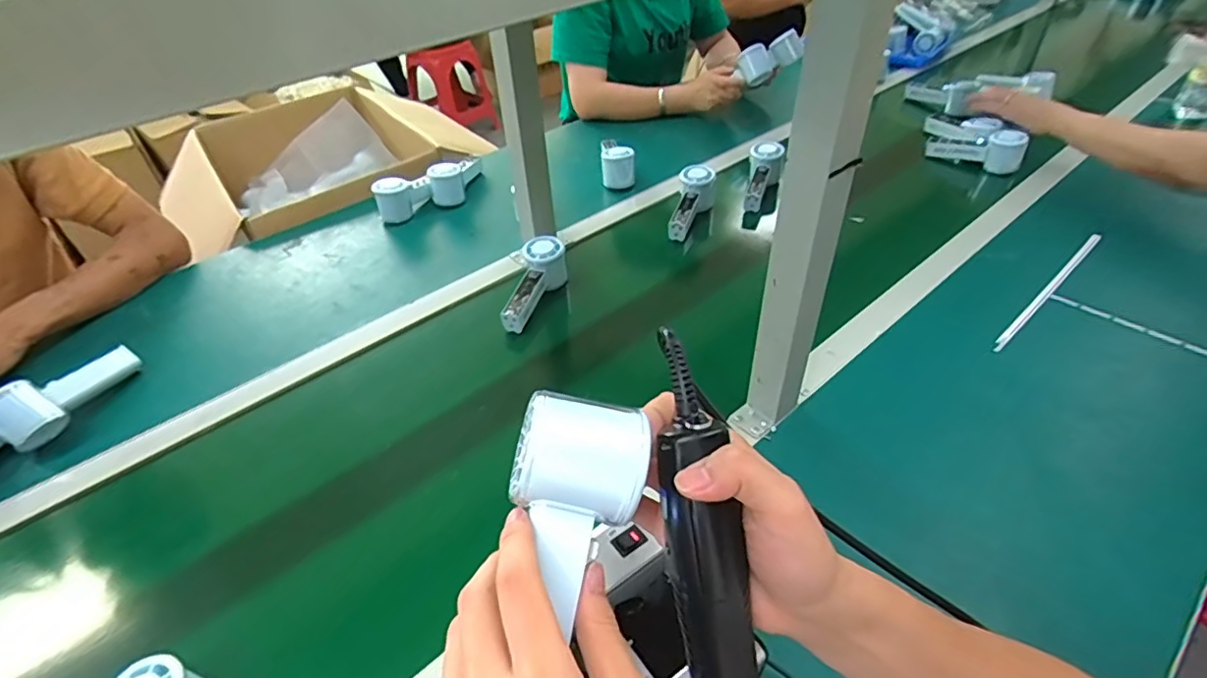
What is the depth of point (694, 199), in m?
0.937
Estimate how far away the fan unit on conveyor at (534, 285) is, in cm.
82.1
